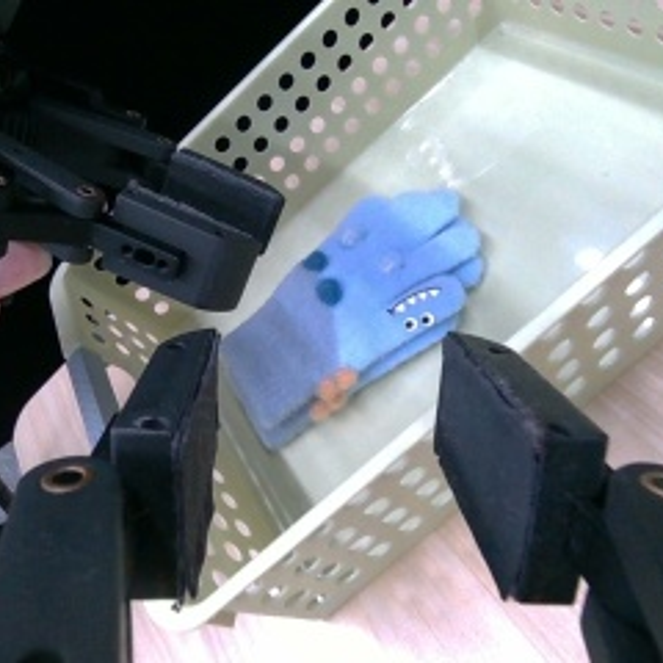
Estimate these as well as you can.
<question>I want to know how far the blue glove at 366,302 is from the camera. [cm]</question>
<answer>27.2cm from the camera.</answer>
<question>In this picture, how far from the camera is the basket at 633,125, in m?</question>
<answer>Roughly 0.262m from the viewpoint.</answer>
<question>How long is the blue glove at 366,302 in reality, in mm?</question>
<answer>Estimated 131mm.</answer>
